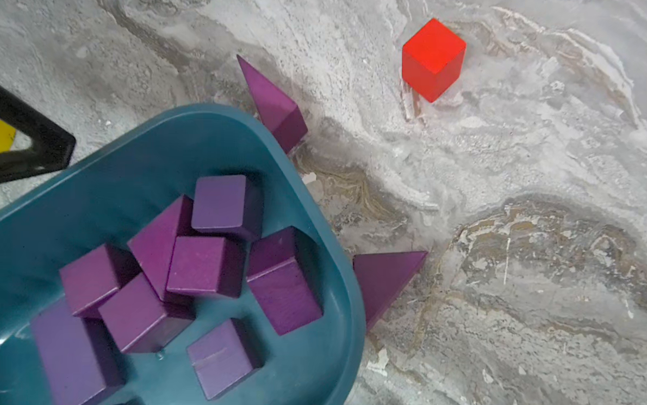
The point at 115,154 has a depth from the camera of 21.2 cm.
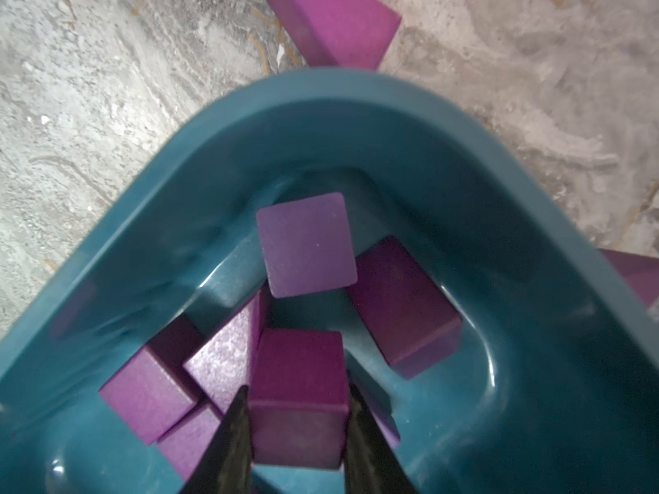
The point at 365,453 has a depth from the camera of 6.7 cm.
